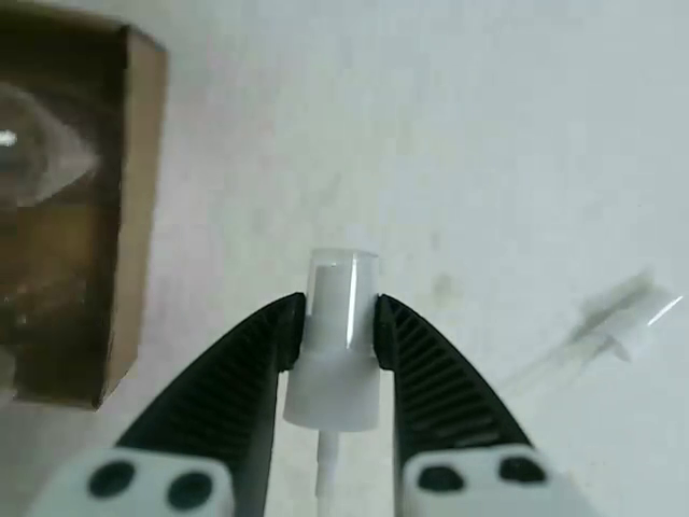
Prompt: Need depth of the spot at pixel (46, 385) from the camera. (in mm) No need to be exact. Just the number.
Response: 211

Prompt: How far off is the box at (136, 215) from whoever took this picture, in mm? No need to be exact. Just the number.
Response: 211

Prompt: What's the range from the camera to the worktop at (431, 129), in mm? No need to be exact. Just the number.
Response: 242

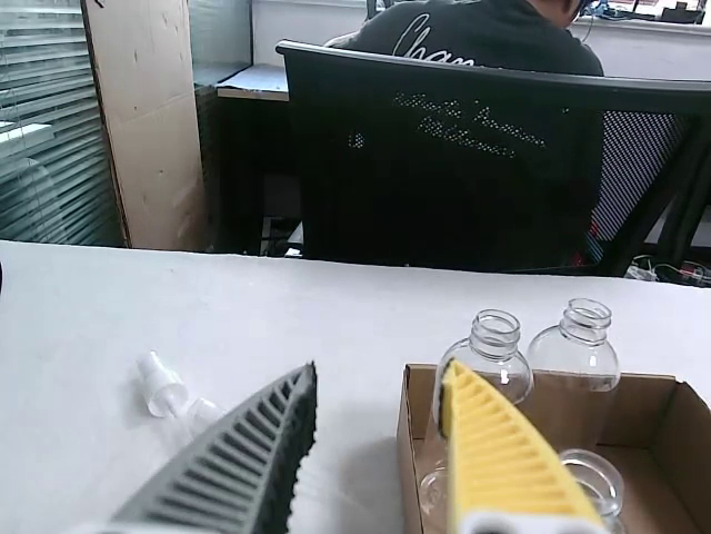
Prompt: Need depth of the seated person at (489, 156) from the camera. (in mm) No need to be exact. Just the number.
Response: 667

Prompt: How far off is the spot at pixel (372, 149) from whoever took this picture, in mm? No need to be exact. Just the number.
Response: 698

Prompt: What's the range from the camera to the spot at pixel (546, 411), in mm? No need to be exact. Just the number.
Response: 310

